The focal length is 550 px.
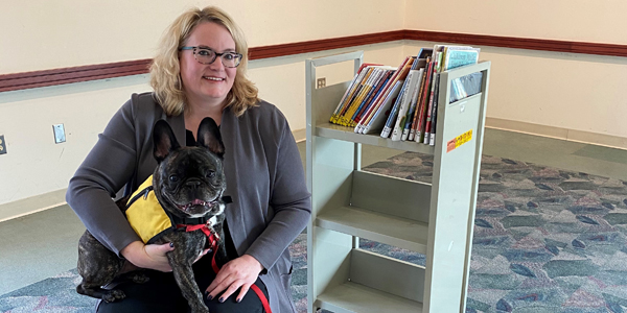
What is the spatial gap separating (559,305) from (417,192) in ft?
2.97

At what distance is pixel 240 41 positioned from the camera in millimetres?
1538

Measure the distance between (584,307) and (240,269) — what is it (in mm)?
1733

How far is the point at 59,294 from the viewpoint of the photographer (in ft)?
7.98

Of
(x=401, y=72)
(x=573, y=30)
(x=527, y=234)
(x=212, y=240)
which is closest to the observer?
(x=212, y=240)

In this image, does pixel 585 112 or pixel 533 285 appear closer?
pixel 533 285

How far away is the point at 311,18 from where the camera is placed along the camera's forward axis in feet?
15.8

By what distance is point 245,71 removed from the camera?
63.5 inches

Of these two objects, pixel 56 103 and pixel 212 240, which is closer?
pixel 212 240

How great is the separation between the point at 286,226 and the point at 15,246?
2.05m

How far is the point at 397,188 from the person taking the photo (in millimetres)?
2121

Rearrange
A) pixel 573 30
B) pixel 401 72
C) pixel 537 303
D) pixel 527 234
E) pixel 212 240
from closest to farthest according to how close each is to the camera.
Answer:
pixel 212 240
pixel 401 72
pixel 537 303
pixel 527 234
pixel 573 30

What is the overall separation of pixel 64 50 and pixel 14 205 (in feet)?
3.18

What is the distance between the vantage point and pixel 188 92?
153 cm

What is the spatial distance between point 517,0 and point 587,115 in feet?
4.00

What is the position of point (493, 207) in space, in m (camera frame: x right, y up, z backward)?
(1.14, -0.32, -3.46)

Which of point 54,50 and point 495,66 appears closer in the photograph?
point 54,50

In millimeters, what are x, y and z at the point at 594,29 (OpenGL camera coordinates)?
(2383, 1078, -4660)

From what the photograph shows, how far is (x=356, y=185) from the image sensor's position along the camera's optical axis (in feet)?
7.34

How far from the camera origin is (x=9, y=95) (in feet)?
10.3

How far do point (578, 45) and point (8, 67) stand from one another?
434cm

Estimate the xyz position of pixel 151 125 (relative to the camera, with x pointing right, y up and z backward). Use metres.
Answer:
(-0.43, 0.08, -1.45)

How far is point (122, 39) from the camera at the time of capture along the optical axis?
11.7 ft
